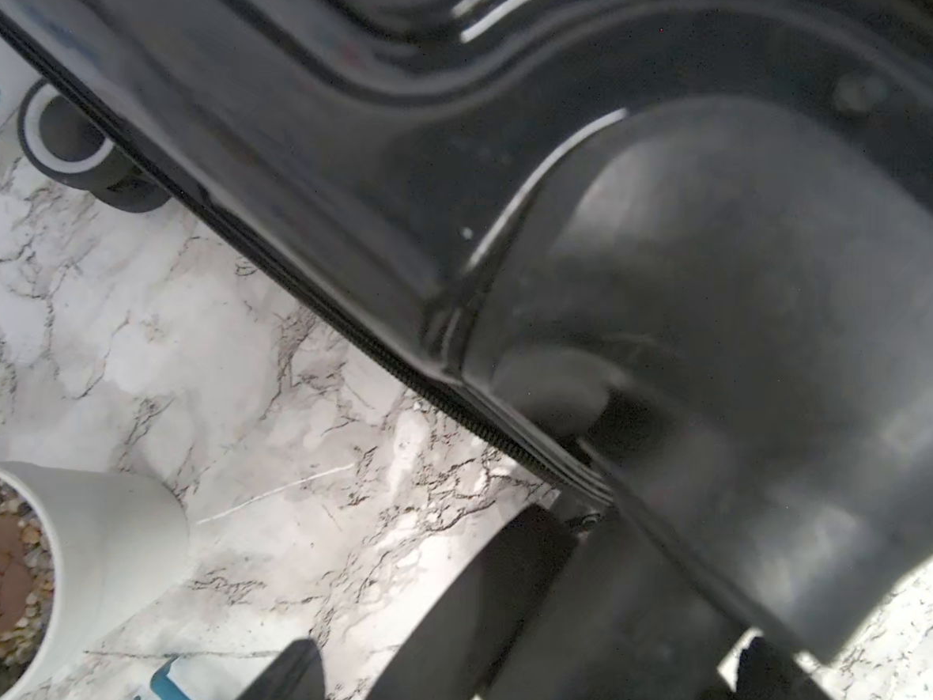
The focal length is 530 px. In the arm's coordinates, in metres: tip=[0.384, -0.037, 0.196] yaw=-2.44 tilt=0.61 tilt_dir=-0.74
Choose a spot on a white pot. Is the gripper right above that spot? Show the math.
White pot: pixel (113, 520)
Where the gripper would land: (548, 510)
Offset right in the picture ≈ -0.190 m
Offset up in the picture ≈ 0.002 m
Picture right, in the arm's axes = (cos(yaw), sin(yaw)) = (cos(-2.44), sin(-2.44)) = (-0.764, -0.645)
Picture up, in the arm's axes = (-sin(yaw), cos(yaw)) = (0.645, -0.764)
Move = offset right · picture right + offset up · picture up = -0.190 · (-0.764, -0.645) + 0.002 · (0.645, -0.764) = (0.146, 0.121) m
New position = tip + move = (0.384, -0.037) + (0.146, 0.121) = (0.530, 0.084) m
Length of the move = √(0.146² + 0.121²) = 0.190 m
Lined up (within 0.02 m)? 0.190 ≥ 0.02, so no
